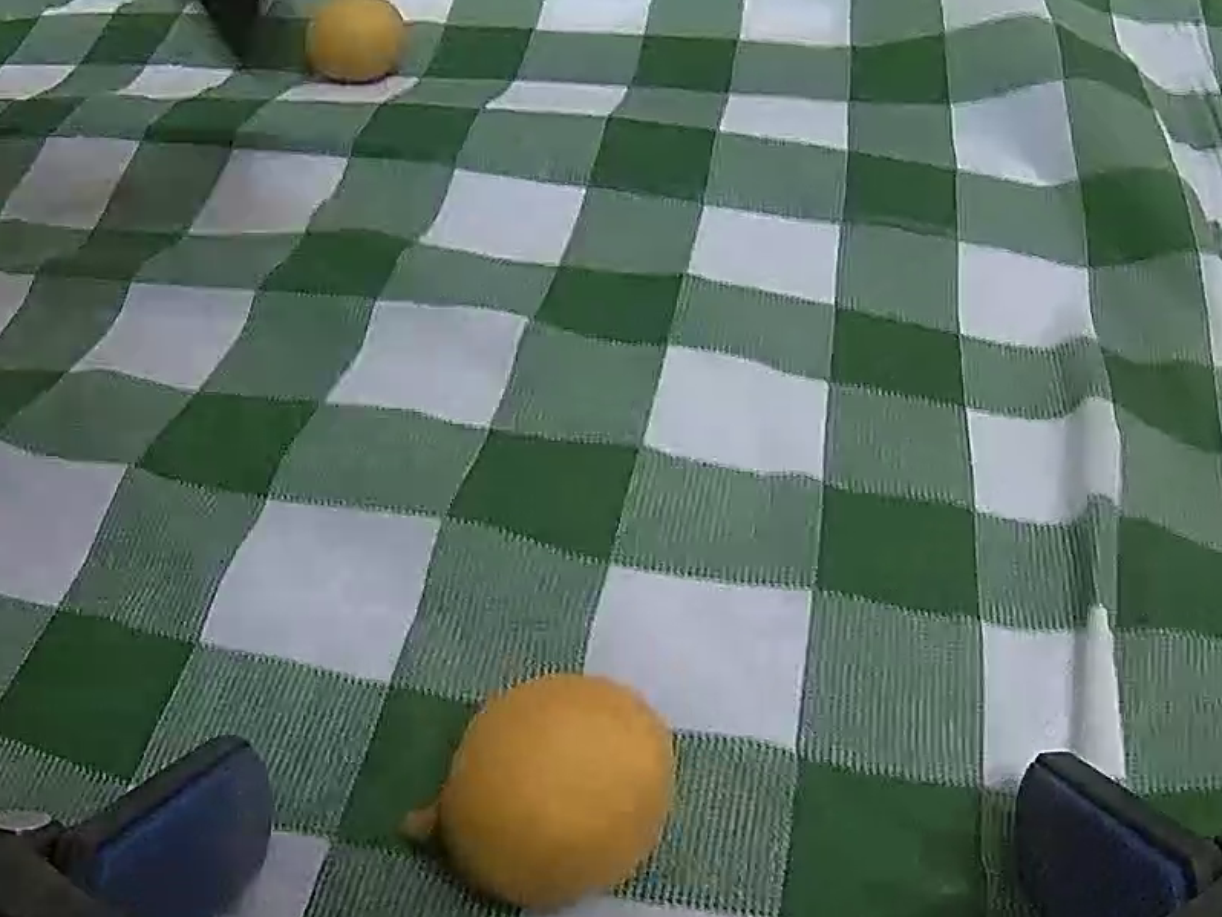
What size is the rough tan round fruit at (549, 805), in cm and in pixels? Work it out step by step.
Actual span ≈ 3.0 cm
Edges: (493, 898), (622, 687)
Span in the image = √((622 - 493)² + (898 - 687)²) = 247 px
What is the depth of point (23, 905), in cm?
7.3
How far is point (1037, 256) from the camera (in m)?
0.250
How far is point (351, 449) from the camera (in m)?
0.197
